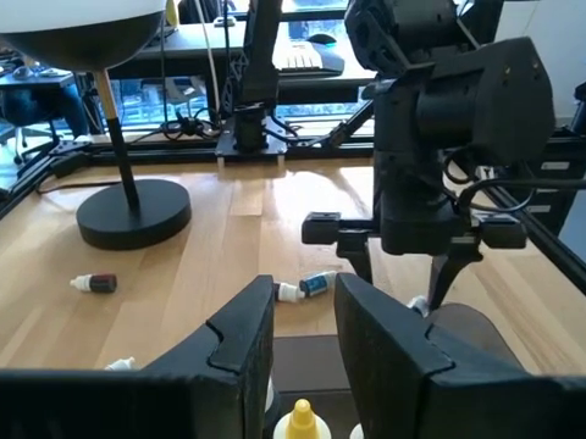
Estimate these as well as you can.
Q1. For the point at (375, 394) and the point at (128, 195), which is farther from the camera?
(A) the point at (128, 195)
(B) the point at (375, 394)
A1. A

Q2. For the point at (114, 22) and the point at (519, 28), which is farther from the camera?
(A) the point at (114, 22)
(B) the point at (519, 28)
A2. B

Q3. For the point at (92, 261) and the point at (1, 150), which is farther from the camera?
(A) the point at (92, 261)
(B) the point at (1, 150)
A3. B

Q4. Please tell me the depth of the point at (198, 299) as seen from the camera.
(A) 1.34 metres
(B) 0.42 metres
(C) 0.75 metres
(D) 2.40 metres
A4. B

